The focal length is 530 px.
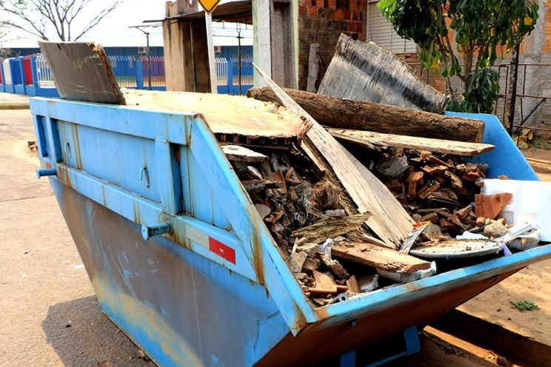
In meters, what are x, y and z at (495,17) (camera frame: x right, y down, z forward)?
(2.15, -1.63, 5.18)

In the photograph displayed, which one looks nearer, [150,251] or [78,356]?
[150,251]

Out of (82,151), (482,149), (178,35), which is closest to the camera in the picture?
(482,149)

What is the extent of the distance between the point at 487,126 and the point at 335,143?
965 millimetres

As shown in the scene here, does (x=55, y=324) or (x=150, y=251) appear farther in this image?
(x=55, y=324)

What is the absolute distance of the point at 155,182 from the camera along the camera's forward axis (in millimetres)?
2487

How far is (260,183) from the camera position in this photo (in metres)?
2.29

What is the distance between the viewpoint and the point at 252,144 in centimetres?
256

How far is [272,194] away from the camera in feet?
7.55

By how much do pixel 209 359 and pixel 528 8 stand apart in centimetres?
450

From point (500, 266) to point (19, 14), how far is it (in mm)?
27601

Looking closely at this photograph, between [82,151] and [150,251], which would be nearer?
[150,251]

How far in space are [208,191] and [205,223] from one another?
14 cm

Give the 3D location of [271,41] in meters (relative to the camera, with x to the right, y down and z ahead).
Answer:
(-0.04, -1.52, 5.71)

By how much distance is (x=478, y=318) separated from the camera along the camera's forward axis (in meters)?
3.47

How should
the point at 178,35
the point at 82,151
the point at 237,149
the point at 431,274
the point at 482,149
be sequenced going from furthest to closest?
the point at 178,35 → the point at 82,151 → the point at 482,149 → the point at 237,149 → the point at 431,274

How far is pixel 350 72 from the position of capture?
381cm

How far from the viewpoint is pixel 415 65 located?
35.3 ft

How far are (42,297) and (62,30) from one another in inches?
948

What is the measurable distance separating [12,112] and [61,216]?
49.6 feet

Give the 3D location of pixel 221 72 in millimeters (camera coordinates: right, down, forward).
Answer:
(-2136, -4420, 21477)

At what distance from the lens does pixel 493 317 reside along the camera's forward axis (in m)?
3.51

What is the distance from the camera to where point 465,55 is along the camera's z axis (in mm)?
5628
